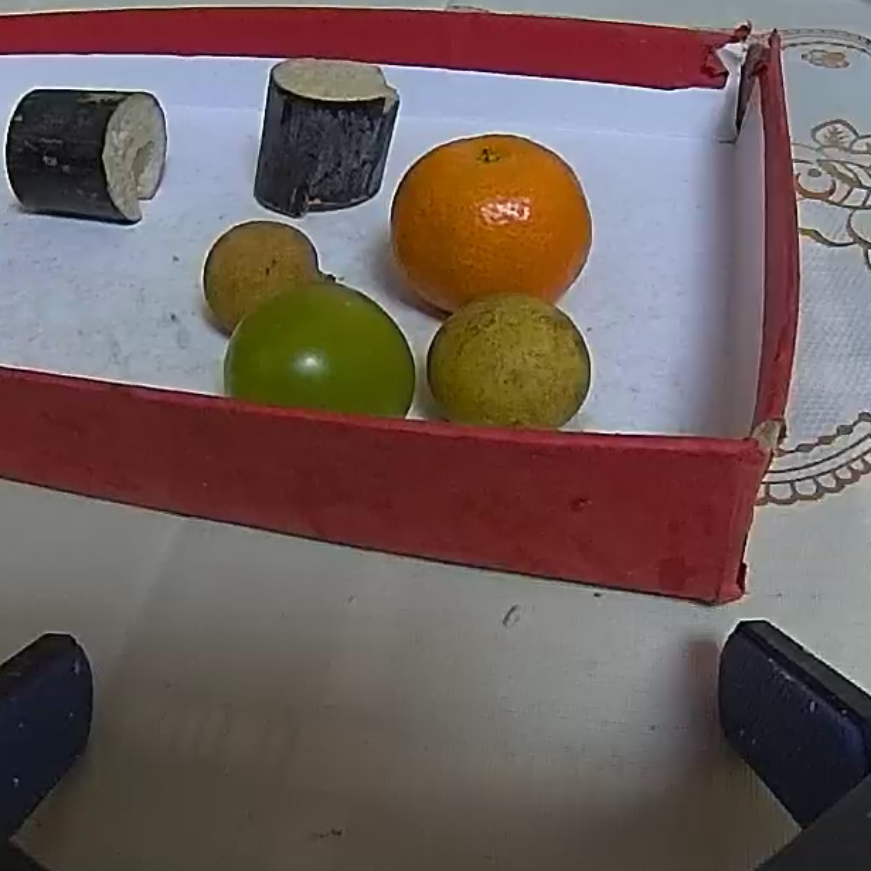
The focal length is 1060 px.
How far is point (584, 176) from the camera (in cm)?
29.1
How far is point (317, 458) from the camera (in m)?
0.166
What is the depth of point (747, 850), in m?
0.132
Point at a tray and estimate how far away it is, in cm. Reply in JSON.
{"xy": [81, 405], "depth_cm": 17.1}
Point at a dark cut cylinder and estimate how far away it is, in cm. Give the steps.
Pixel: (326, 138)
Edge pixels: (263, 130), (389, 148)
Size in pixels = sqrt((389 - 263)^2 + (148 - 130)^2) = 127 px
Physical size ≈ 3.4 cm
Distance from the camera = focal length * physical size / size in pixels = 1060 * 3.4 / 127 = 28.4 cm
